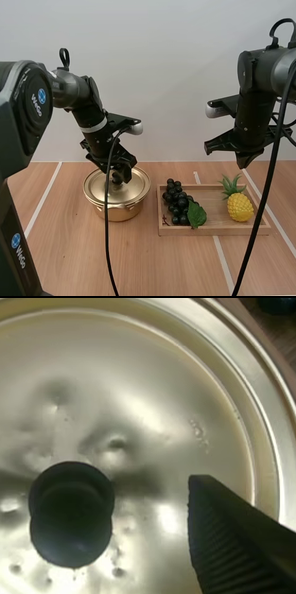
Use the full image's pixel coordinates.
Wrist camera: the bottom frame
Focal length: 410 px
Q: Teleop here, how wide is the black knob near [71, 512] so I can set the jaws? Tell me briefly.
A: About 2.3 cm, judging by the image.
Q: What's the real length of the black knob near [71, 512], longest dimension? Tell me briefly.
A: Somewhere around 3.3 cm.
